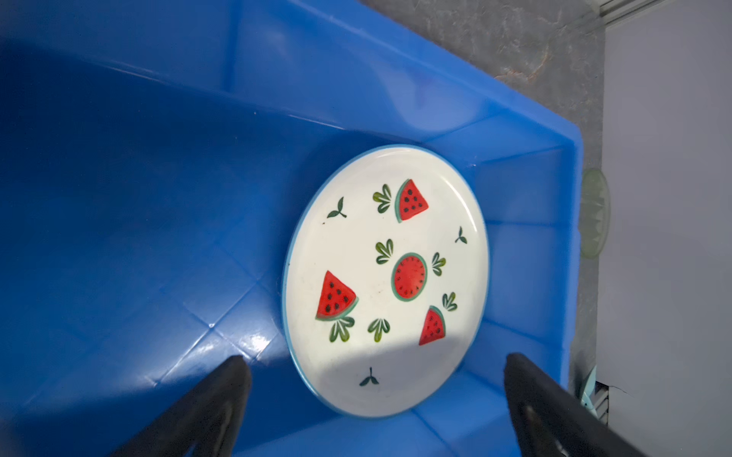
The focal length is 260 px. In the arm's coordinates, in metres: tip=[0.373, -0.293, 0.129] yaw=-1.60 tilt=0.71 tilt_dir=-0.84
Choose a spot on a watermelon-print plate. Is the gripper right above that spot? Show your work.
Watermelon-print plate: pixel (384, 284)
Where the gripper would land: (295, 308)
Gap right in the image ~ 0.075 m
Gap up in the image ~ 0.005 m
Image right, in the arm's axes = (cos(yaw), sin(yaw)) = (cos(-1.60), sin(-1.60)) = (-0.029, -1.000)
Image up, in the arm's axes = (-sin(yaw), cos(yaw)) = (1.000, -0.029)
Move = gap right * image right + gap up * image up = 0.075 * (-0.029, -1.000) + 0.005 * (1.000, -0.029) = (0.003, -0.075) m
Target = tip + move = (0.373, -0.293) + (0.003, -0.075) = (0.376, -0.368) m
Length of the move = sqrt(0.003**2 + (-0.075)**2) = 0.075 m
Lined up (within 0.02 m)? 0.075 >= 0.02, so no
